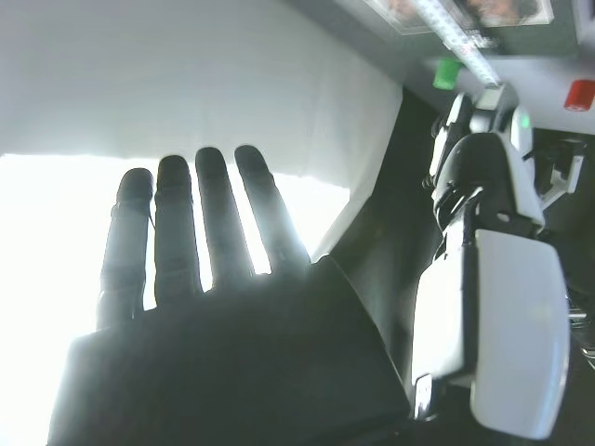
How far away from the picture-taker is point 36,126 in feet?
0.920

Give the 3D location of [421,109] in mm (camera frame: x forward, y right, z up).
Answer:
(685, 286, 305)

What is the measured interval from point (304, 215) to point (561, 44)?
435 mm

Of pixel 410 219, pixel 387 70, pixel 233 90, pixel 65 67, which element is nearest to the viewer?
pixel 65 67

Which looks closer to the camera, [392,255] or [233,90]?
[233,90]

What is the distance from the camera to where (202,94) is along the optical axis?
0.363 m

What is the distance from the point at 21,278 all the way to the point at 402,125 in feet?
2.352

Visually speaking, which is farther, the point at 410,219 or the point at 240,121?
the point at 410,219

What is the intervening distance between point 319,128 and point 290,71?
0.357 feet

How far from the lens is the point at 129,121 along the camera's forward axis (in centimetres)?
32.7

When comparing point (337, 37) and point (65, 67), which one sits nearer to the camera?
point (65, 67)

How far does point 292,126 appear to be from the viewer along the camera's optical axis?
470mm

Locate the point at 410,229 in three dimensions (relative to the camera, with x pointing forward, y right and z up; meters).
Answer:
(0.886, 0.332, 0.030)

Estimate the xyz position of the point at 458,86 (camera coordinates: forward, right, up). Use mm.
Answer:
(521, 288, 275)

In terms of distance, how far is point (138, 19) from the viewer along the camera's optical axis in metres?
0.293

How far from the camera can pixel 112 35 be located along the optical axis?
286 millimetres

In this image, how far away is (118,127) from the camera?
12.69 inches

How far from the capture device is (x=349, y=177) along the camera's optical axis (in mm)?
620

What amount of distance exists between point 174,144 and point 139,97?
2.47 inches

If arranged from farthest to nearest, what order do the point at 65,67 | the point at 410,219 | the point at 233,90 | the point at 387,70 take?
1. the point at 410,219
2. the point at 387,70
3. the point at 233,90
4. the point at 65,67

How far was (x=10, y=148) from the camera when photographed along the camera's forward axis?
27.6cm

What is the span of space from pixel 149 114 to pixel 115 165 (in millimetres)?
71

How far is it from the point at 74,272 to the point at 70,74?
0.738ft
